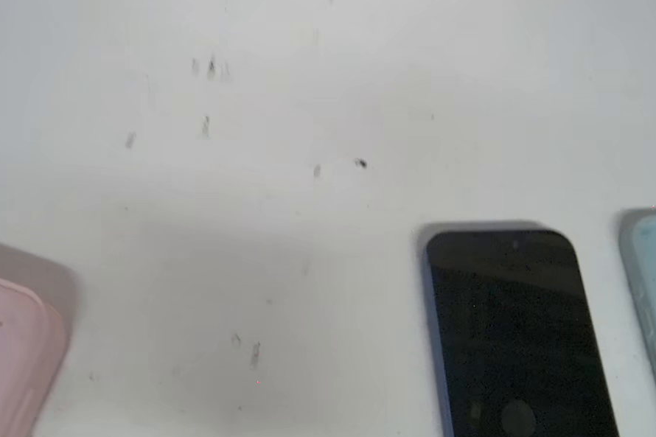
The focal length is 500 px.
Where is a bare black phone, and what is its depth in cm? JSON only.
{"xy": [528, 418], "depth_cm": 21.1}
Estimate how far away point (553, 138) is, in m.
0.269
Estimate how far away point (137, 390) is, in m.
0.217
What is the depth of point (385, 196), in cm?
25.3
